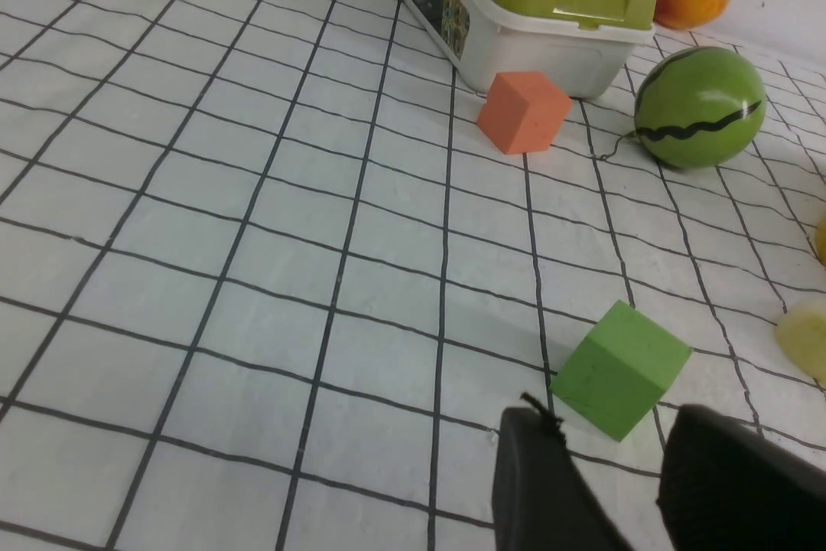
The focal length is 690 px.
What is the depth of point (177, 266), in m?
0.29
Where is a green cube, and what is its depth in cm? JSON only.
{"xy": [619, 367], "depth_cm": 26.9}
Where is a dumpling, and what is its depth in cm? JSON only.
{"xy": [807, 337], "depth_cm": 34.4}
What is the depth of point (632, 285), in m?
0.36
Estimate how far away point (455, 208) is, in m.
0.37
